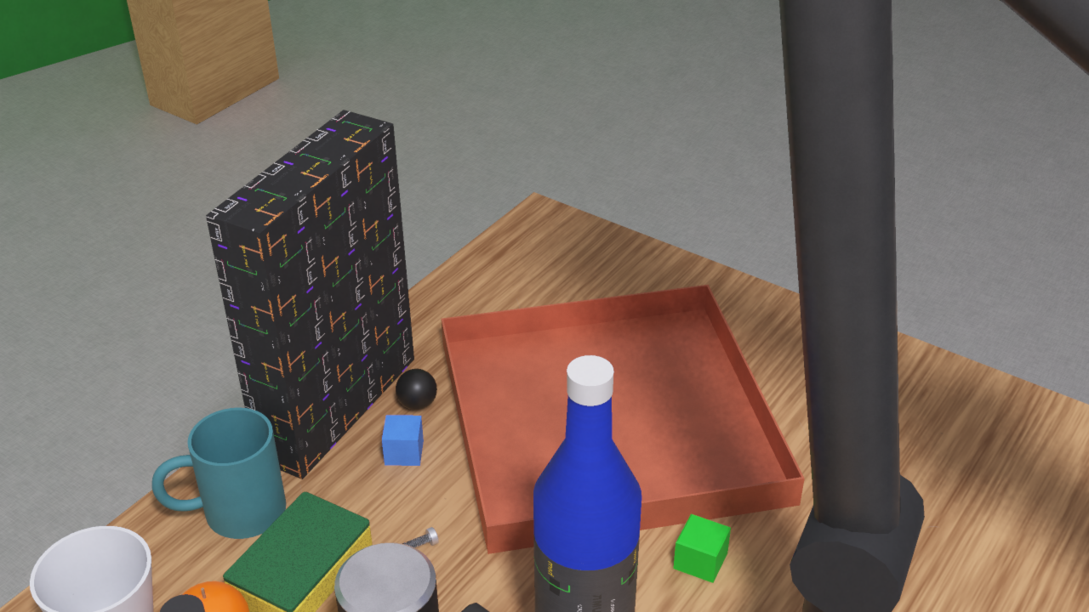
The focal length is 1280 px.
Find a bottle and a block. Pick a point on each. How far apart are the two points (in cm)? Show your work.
Bottle: at (587, 507), depth ≈ 86.1 cm
Block: at (402, 440), depth ≈ 115.8 cm
Gap across the image ≈ 15.8 cm
Depth gap = 115.8 − 86.1 = 29.7 cm
Total distance = √(gap across the image² + depth gap²) = √(15.8² + 29.7²) = 33.6 cm
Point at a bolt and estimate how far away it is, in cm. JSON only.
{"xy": [424, 539], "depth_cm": 109.5}
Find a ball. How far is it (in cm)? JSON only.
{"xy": [416, 389], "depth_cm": 121.1}
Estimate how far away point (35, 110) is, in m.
3.452
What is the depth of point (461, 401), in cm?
124.1
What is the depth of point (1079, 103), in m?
3.459
